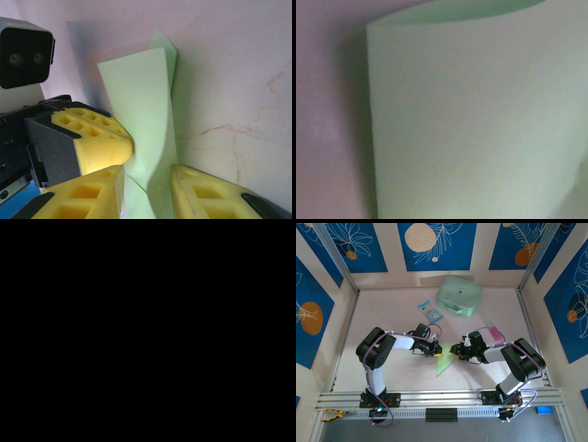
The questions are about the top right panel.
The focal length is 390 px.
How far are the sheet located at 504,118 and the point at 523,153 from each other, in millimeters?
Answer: 12 millimeters
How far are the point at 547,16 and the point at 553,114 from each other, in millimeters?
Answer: 23 millimeters
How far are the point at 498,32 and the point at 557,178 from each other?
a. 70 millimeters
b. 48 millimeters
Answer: b.
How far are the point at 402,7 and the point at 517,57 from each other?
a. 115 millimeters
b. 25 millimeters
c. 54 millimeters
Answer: b.
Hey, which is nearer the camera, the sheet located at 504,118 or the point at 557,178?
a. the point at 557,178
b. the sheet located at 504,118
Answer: b.
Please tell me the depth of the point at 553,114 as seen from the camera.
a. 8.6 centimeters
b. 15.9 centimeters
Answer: a.
